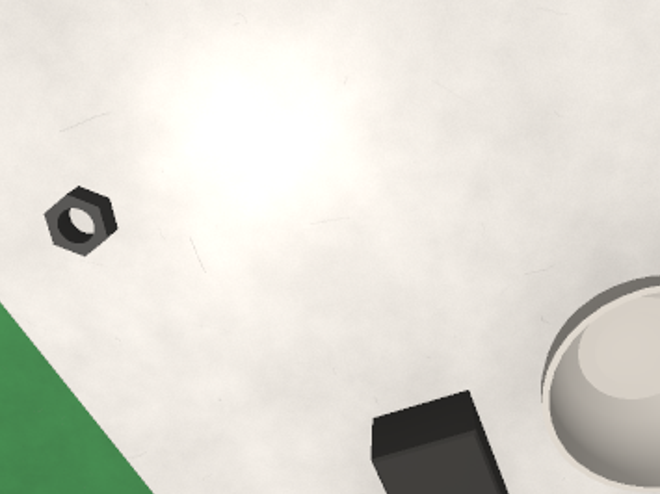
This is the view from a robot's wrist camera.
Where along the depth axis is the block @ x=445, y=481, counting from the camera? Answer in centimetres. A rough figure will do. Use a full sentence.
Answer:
The range from the camera to the block @ x=445, y=481 is 33 cm.
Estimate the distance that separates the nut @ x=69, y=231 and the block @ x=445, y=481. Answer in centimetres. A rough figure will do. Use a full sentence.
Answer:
Going straight from the nut @ x=69, y=231 to the block @ x=445, y=481 covers 21 cm.
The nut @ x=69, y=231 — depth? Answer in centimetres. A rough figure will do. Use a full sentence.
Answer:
From the viewpoint of this photo, the nut @ x=69, y=231 is 33 cm away.
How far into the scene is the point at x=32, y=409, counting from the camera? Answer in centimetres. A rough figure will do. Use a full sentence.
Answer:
The distance from the camera to the point at x=32, y=409 is 135 cm.
